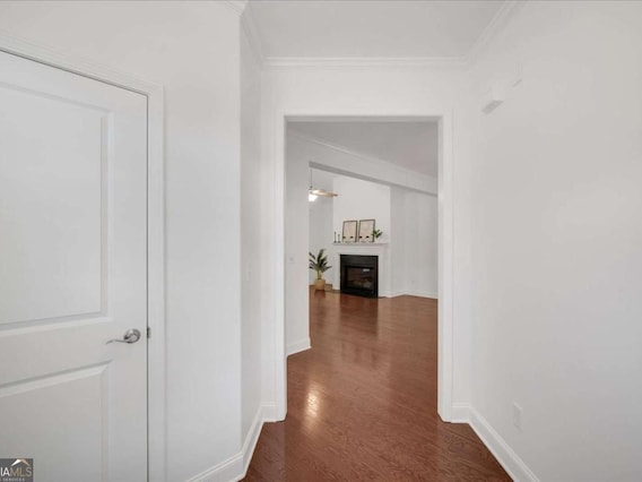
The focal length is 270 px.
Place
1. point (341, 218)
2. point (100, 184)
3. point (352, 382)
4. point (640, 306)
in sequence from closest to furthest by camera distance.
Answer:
point (640, 306), point (100, 184), point (352, 382), point (341, 218)

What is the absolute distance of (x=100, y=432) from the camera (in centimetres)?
117

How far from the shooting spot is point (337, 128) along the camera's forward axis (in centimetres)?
324

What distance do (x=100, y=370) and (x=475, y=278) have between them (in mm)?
2237

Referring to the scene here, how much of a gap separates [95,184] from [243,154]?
72 cm

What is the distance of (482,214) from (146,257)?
2.05m

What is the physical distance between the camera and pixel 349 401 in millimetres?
2229

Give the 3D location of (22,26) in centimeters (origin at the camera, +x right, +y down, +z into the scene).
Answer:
(-116, -83, 104)

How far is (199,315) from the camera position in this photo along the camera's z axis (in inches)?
55.6

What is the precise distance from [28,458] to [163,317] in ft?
2.14

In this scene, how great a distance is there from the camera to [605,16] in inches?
40.3

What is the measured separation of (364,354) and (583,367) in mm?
2310

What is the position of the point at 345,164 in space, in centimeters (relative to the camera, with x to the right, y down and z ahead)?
(38, -116, 403)

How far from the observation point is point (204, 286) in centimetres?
142

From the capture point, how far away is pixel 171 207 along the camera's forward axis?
1338 millimetres

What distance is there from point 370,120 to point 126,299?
198cm

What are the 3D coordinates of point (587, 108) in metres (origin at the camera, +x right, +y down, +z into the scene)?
(1.11, -0.55, 1.09)

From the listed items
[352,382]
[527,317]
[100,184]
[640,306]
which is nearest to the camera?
[640,306]

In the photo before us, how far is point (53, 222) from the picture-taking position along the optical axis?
1.08 metres

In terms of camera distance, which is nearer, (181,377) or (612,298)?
(612,298)

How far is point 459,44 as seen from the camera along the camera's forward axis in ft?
6.09

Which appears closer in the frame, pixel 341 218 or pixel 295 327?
pixel 295 327
